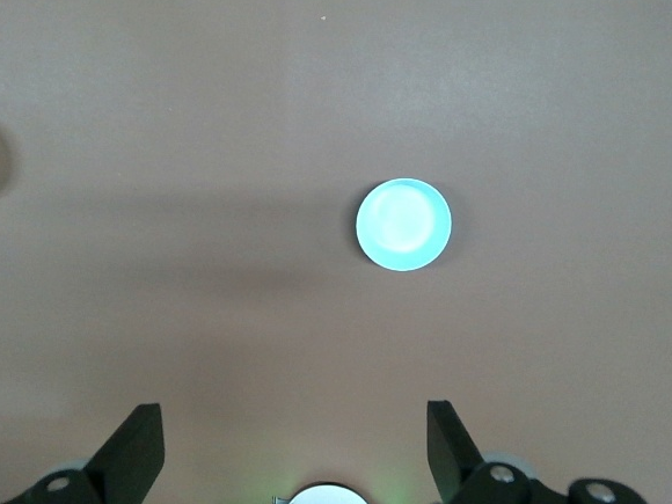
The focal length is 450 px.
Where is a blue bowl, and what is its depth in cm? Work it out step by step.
Location: (403, 221)
Endpoints: (356, 224), (451, 224)
Size in pixels = 451 - 356 = 95 px
Actual size: about 12.2 cm
Depth = focal length * actual size / size in pixels = 450 * 12.2 / 95 = 57.8 cm
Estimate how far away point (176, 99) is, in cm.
59.5
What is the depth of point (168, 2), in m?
0.57
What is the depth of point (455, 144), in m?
0.58
